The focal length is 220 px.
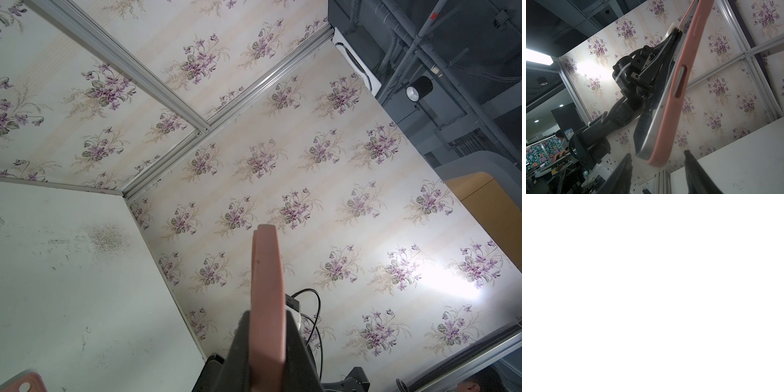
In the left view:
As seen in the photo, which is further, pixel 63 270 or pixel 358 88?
pixel 358 88

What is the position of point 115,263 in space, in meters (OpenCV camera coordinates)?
(-0.409, 0.177, 0.645)

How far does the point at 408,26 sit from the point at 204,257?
2.594 meters

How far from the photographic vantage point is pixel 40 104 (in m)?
0.493

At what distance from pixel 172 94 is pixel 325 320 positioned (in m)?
0.805

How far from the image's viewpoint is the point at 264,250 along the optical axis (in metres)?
0.087

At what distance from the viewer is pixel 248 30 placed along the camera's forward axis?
0.640 m

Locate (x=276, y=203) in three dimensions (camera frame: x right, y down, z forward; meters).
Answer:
(0.059, 0.023, 0.813)

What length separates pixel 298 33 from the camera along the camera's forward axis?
74.4 centimetres

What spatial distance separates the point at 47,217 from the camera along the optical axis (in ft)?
1.829

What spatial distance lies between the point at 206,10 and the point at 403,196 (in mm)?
759

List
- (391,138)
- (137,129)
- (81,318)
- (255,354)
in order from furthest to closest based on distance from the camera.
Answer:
(391,138), (137,129), (81,318), (255,354)

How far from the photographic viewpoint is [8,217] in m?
0.486

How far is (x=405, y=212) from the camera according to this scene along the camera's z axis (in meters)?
0.724

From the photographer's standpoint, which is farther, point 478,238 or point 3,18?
point 478,238

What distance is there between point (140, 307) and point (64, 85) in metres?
0.536

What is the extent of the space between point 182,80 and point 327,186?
557 millimetres

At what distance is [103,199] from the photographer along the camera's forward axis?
74.5 cm

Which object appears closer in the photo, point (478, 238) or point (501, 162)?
point (478, 238)

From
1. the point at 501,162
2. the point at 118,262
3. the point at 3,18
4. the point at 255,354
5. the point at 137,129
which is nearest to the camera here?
the point at 255,354

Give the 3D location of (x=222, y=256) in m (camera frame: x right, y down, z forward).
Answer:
(-0.140, 0.210, 0.835)

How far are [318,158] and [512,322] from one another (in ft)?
2.381

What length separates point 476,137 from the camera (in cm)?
215.0
